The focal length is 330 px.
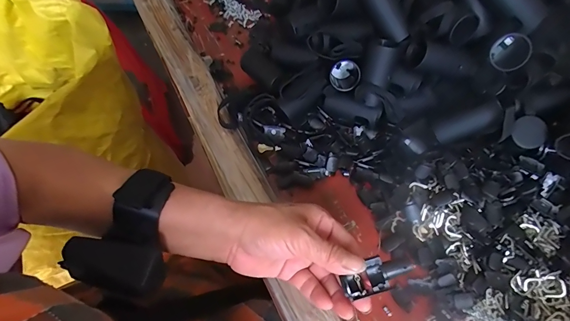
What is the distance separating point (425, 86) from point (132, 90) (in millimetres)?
421

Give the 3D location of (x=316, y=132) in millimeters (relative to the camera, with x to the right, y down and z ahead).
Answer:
(35, -31, 365)

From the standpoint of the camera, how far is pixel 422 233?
32.4cm

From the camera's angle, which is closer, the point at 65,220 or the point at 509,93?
the point at 65,220

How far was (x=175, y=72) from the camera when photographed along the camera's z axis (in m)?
0.41

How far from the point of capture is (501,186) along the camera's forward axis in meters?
0.32

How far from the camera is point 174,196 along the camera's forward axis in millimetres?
251

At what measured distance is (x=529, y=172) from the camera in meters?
0.32

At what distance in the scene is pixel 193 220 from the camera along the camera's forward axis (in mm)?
246

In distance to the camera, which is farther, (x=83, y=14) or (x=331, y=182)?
(x=83, y=14)

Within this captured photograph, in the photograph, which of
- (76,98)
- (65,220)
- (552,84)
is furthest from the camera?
(76,98)

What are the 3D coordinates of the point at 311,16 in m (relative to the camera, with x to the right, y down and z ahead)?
(0.029, -0.159, 0.364)

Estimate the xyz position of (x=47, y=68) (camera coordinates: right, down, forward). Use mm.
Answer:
(-405, -157, 563)

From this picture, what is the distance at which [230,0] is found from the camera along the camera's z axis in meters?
0.48

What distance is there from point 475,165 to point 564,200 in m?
0.10

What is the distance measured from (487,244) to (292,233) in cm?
19.3

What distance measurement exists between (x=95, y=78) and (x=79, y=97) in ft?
0.11

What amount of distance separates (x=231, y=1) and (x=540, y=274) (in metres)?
0.48

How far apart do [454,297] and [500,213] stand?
8.9 cm

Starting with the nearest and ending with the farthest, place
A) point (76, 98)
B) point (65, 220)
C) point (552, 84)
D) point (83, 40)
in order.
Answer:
point (65, 220) → point (552, 84) → point (76, 98) → point (83, 40)

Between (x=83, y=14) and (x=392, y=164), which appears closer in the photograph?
(x=392, y=164)

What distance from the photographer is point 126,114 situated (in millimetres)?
494

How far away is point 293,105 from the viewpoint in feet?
1.19
